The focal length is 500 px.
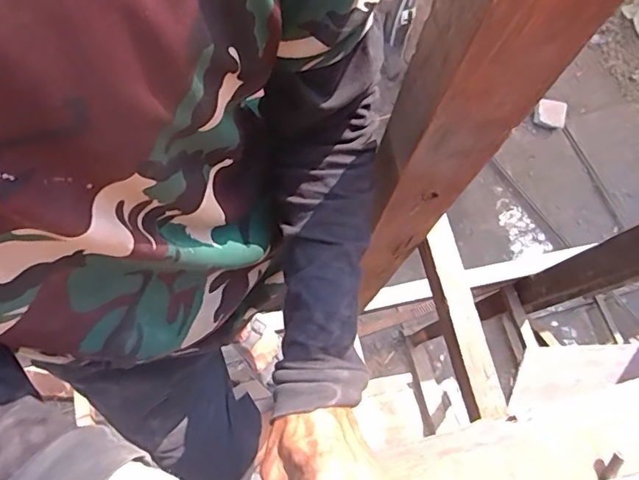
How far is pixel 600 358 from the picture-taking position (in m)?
1.40

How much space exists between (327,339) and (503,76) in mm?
205

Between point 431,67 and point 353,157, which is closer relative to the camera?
point 431,67

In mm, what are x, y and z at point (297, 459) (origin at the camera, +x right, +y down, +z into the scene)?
(-14, 136, 313)

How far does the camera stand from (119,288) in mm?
340

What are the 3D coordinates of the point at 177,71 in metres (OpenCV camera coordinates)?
(-0.058, -0.070, 0.207)

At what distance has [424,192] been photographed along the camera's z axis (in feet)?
1.39

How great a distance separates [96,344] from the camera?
13.73 inches

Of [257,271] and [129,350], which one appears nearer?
[129,350]

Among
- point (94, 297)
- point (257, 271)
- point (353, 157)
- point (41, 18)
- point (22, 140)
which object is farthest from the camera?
point (257, 271)

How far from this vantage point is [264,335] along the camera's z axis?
1.28 meters

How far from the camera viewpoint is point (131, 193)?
0.26m

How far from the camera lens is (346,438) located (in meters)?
0.33

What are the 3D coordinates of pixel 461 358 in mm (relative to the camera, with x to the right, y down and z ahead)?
(149, 125, 526)

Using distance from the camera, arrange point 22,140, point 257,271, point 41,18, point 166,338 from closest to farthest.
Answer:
point 41,18, point 22,140, point 166,338, point 257,271

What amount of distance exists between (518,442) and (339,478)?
0.16 m

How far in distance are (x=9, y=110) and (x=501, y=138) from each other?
29.1cm

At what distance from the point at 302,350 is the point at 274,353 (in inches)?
36.91

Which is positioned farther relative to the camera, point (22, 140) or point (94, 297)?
point (94, 297)

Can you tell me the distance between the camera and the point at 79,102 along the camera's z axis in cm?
18.4

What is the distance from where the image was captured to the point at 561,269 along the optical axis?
1.21 m

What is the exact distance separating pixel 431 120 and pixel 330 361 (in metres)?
0.18

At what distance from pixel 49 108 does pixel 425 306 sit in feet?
5.37
